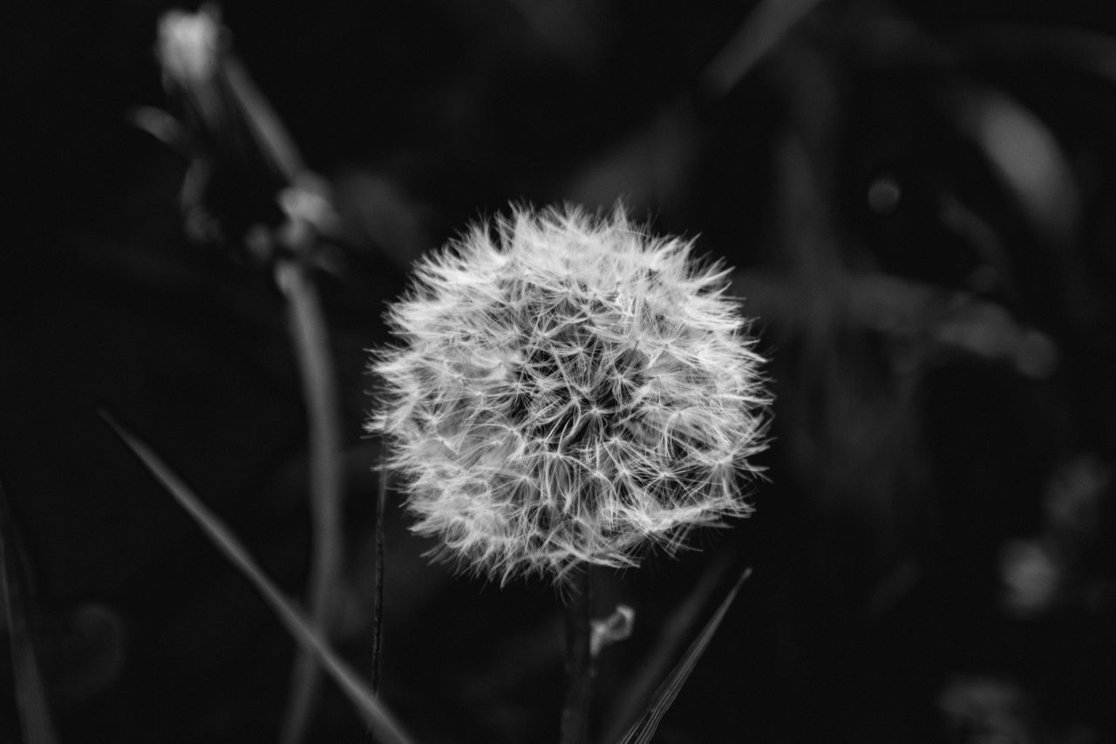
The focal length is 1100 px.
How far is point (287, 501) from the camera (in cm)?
19.7
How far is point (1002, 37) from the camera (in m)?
0.199
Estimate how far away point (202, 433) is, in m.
0.205
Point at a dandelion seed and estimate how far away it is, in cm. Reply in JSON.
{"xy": [568, 397], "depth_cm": 10.8}
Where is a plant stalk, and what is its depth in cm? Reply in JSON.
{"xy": [319, 474], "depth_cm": 14.1}
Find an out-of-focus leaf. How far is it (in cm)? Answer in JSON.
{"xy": [1020, 156], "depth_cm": 17.5}
